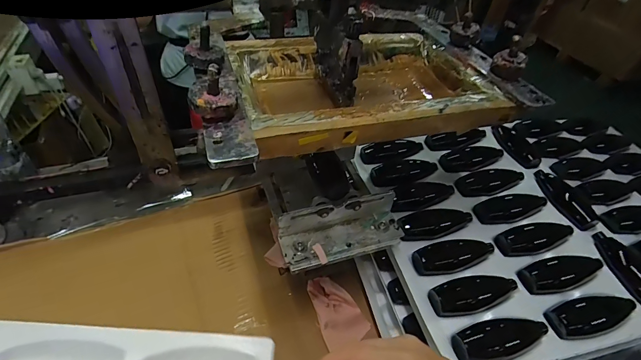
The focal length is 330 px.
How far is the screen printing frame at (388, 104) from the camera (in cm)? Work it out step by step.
Edges: (250, 128), (514, 104)
Physical size: about 25.9 cm
Apparent size = sqrt((514 - 250)^2 + (128 - 104)^2) = 265 px
Depth = focal length * physical size / apparent size = 330 * 25.9 / 265 = 32.3 cm
